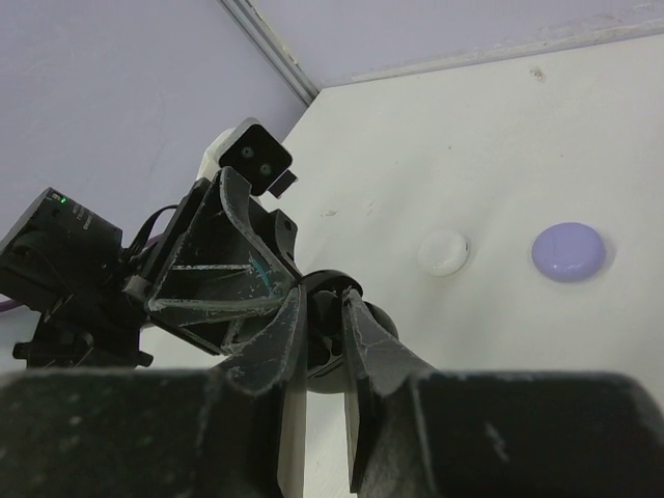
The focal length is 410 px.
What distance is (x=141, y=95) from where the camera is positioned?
66.2 centimetres

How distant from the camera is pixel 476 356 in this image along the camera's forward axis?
318 millimetres

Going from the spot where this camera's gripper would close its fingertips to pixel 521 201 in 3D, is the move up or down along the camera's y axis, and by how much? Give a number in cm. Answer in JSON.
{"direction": "up", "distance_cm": 6.2}

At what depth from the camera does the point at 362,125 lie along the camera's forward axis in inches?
24.80

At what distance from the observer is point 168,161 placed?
71.1 cm

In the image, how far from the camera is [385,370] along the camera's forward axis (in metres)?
0.076

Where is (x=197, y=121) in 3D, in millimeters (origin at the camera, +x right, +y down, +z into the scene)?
(-242, -231, 726)

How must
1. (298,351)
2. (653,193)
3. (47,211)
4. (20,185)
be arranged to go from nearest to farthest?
(298,351) < (47,211) < (653,193) < (20,185)

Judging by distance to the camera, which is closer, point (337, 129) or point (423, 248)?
point (423, 248)

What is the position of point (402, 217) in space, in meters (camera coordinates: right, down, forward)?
(0.079, -0.037, 0.460)

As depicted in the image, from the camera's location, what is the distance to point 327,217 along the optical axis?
547mm

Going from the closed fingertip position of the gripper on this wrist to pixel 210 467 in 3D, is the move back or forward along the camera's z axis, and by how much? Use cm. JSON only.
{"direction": "back", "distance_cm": 11.4}

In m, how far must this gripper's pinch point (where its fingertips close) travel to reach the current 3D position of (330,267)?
0.337

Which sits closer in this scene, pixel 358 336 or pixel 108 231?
pixel 358 336

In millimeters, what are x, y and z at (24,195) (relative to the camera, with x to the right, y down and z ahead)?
(-461, -82, 600)

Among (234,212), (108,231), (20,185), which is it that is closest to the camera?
(234,212)

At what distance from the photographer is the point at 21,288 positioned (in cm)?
25.1

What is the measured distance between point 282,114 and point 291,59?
0.104m

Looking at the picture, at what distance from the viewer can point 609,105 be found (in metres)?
0.375

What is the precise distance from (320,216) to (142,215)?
0.348m

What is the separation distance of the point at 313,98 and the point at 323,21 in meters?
0.202

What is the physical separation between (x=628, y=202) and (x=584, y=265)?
0.237 ft

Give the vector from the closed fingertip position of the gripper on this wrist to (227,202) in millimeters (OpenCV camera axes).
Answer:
(-56, -43, 75)

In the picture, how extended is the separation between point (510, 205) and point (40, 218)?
14.60 inches

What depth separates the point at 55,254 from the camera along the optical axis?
9.74 inches

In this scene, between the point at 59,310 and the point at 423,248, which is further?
the point at 423,248

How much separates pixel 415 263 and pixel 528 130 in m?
0.183
